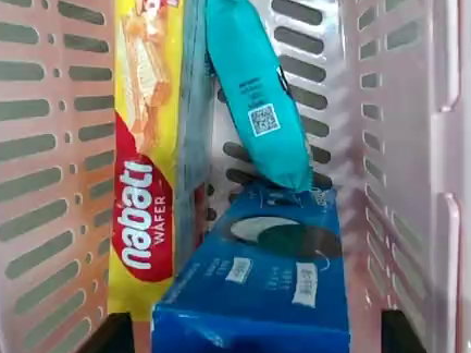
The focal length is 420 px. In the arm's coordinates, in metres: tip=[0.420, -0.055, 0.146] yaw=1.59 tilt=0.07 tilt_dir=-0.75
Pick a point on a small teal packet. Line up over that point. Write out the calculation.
Small teal packet: at (255, 109)
Where the gripper would land: (261, 314)
Error right in the picture ≈ -0.013 m
Error up in the picture ≈ 0.071 m
Picture right, in the arm's axes = (cos(yaw), sin(yaw)) = (cos(1.59), sin(1.59)) = (-0.019, 1.000)
Picture up, in the arm's axes = (-sin(yaw), cos(yaw)) = (-1.000, -0.019)
Move = error right × picture right + error up × picture up = -0.013 × (-0.019, 1.000) + 0.071 × (-1.000, -0.019) = (-0.071, -0.014) m
New position = tip + move = (0.420, -0.055) + (-0.071, -0.014) = (0.349, -0.069) m
Distance to move = √((-0.071)² + (-0.014)²) = 0.072 m
Lined up before the move (within 0.02 m)? 0.072 ≥ 0.02, so no
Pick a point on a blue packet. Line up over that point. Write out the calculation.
Blue packet: at (255, 305)
Where the gripper would land: (261, 314)
Error right in the picture ≈ 0.001 m
Error up in the picture ≈ 0.016 m
Picture right, in the arm's axes = (cos(yaw), sin(yaw)) = (cos(1.59), sin(1.59)) = (-0.019, 1.000)
Picture up, in the arm's axes = (-sin(yaw), cos(yaw)) = (-1.000, -0.019)
Move = error right × picture right + error up × picture up = 0.001 × (-0.019, 1.000) + 0.016 × (-1.000, -0.019) = (-0.016, 0.001) m
New position = tip + move = (0.420, -0.055) + (-0.016, 0.001) = (0.404, -0.054) m
Distance to move = √((-0.016)² + 0.001²) = 0.016 m
Lined up before the move (within 0.02 m)? 0.016 < 0.02, so yes
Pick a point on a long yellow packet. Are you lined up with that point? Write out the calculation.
Long yellow packet: at (148, 100)
Where the gripper would land: (261, 314)
Error right in the picture ≈ -0.055 m
Error up in the picture ≈ 0.077 m
Picture right, in the arm's axes = (cos(yaw), sin(yaw)) = (cos(1.59), sin(1.59)) = (-0.019, 1.000)
Picture up, in the arm's axes = (-sin(yaw), cos(yaw)) = (-1.000, -0.019)
Move = error right × picture right + error up × picture up = -0.055 × (-0.019, 1.000) + 0.077 × (-1.000, -0.019) = (-0.076, -0.056) m
New position = tip + move = (0.420, -0.055) + (-0.076, -0.056) = (0.344, -0.111) m
Distance to move = √((-0.076)² + (-0.056)²) = 0.094 m
Lined up (within 0.02 m)? 0.094 ≥ 0.02, so no
